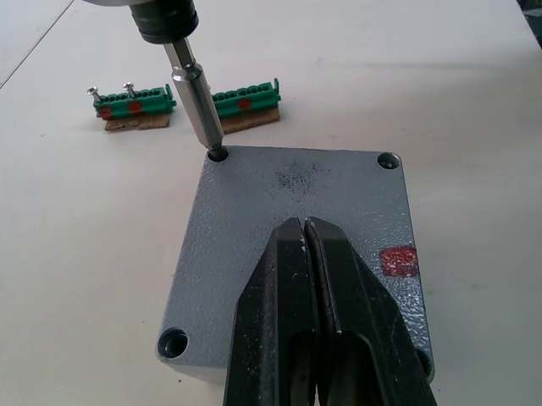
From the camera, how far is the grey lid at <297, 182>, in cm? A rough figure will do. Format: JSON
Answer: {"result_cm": 11}
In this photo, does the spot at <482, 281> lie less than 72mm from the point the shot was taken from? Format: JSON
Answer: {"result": false}
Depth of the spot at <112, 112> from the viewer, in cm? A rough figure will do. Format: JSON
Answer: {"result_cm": 21}
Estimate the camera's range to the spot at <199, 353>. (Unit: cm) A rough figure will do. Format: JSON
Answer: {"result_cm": 9}
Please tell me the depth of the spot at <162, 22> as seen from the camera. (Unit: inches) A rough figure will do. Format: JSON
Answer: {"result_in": 3}
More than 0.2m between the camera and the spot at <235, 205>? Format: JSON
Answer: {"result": false}
